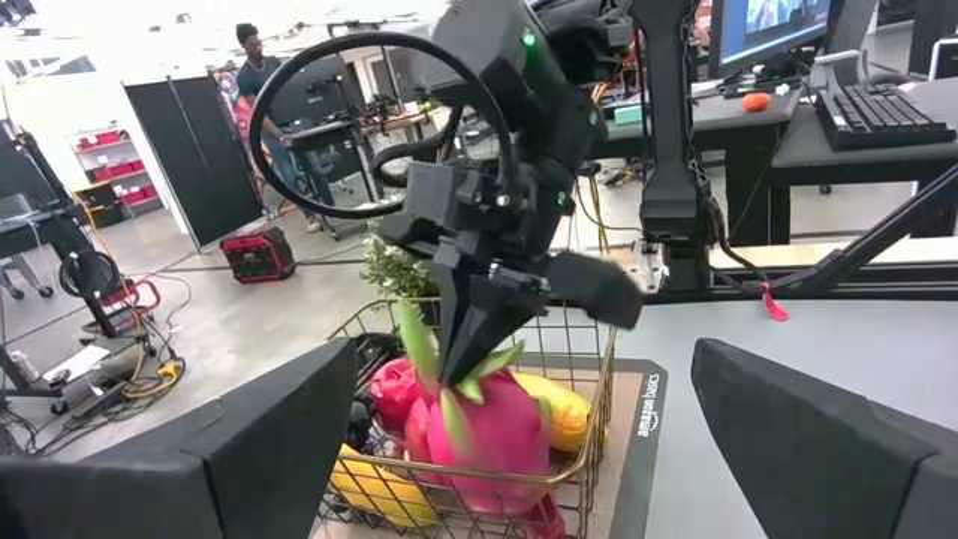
Input: Give me the side offset to the pink dragon fruit at (482,434), measured from the fingertips.
Output: left: 11 mm
Input: how much further does the gripper need to advance to be level with the pink dragon fruit at (482,434)
A. 78 mm
B. 168 mm
C. 36 mm
D. 364 mm
Output: B. 168 mm
